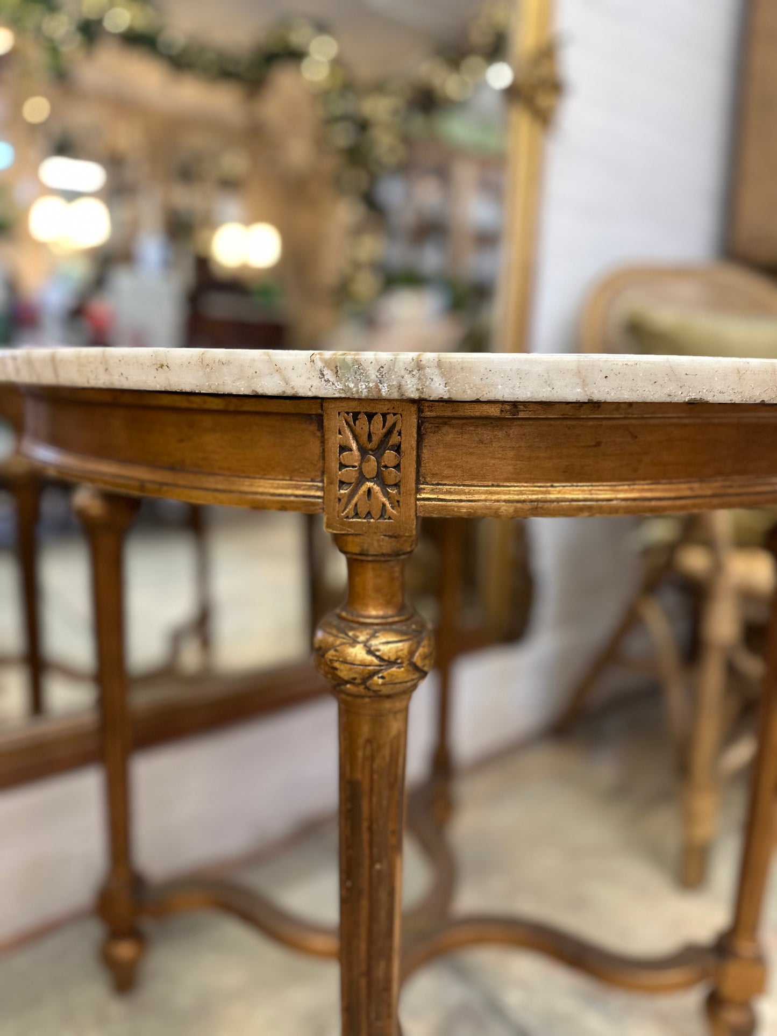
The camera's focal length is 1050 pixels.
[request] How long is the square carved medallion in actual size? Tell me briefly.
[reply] 82 mm.
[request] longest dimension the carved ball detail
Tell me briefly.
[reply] Estimated 76 mm.
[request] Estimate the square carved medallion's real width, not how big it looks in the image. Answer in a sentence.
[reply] It measures about 57 mm.
